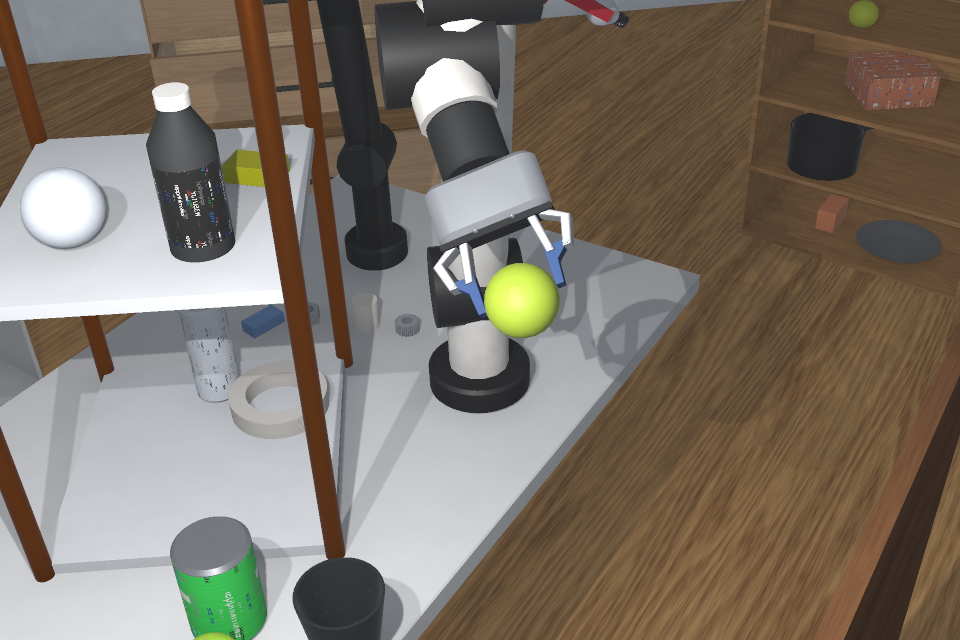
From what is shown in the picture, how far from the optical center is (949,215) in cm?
245.2

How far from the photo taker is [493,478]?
123.5 centimetres

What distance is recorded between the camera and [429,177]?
2319 millimetres

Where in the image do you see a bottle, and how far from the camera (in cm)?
(188,178), 94.6 cm

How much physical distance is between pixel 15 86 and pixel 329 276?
39.6 centimetres

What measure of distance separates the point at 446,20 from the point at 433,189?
146mm

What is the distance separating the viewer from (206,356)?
1287 millimetres

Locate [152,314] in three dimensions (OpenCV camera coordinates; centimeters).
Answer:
(-44.5, -0.7, 151.1)

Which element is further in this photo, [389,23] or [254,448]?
[254,448]

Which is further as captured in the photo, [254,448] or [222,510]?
[254,448]

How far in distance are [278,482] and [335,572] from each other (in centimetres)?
20.9

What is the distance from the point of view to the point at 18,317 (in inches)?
37.59

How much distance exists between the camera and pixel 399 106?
1.000 meters

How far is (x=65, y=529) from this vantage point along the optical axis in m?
1.173

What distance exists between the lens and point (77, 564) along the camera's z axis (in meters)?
1.136

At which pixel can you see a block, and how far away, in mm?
[262, 321], 1461 mm

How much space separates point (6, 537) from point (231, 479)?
0.791ft

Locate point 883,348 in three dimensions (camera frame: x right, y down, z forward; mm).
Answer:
(866, 61, 2385)

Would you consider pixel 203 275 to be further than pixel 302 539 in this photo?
No
